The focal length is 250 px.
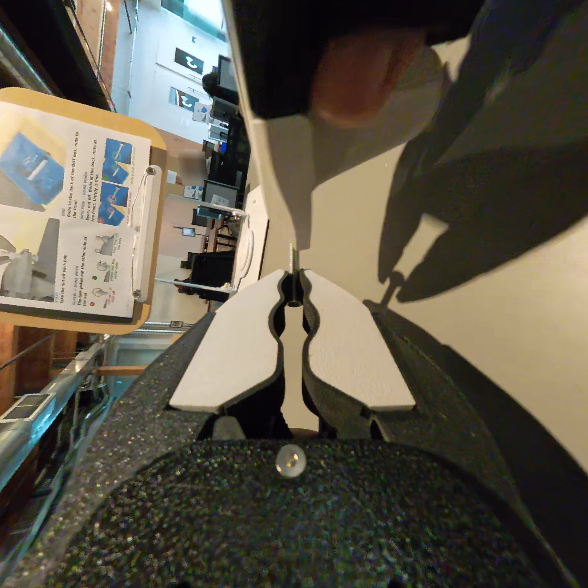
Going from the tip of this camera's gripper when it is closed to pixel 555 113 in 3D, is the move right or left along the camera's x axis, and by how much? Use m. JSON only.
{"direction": "right", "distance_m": 0.093}

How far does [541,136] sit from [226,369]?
0.451 ft

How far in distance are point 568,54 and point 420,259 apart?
0.084 meters

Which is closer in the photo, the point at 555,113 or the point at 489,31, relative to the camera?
the point at 555,113

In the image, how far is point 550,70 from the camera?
90 millimetres

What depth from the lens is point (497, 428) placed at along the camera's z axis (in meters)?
0.092

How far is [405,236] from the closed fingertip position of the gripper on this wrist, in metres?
0.067

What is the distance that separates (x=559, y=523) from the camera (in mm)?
75

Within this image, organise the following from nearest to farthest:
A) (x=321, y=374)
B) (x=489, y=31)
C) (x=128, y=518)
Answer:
(x=128, y=518) → (x=321, y=374) → (x=489, y=31)

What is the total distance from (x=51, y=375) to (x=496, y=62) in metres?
6.918

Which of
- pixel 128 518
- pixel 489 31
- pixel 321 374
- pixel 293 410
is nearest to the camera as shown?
pixel 128 518

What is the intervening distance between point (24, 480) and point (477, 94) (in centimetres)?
697.1

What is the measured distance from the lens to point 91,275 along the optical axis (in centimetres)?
38.4

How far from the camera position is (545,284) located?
0.085 meters

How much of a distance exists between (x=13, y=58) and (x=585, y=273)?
3.775m

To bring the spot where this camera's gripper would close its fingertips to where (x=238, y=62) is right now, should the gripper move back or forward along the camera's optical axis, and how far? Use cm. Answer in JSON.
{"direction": "back", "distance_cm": 8.9}

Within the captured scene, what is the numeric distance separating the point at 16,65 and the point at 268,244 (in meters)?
3.571

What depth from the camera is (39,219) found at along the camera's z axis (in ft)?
1.185

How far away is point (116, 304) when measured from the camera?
397mm

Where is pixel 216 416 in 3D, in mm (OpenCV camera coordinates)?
(-19, 31, 62)

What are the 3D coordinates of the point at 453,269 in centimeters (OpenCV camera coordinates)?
(7.3, -1.1, 11.3)

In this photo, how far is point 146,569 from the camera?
0.123 feet

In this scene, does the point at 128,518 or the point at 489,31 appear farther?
the point at 489,31

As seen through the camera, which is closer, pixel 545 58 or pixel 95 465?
pixel 95 465

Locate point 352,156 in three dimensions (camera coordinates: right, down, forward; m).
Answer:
(0.019, -0.045, 0.080)

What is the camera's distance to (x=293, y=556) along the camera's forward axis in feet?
0.127

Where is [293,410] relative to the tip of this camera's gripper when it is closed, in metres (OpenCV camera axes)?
(0.000, 0.117, 0.083)
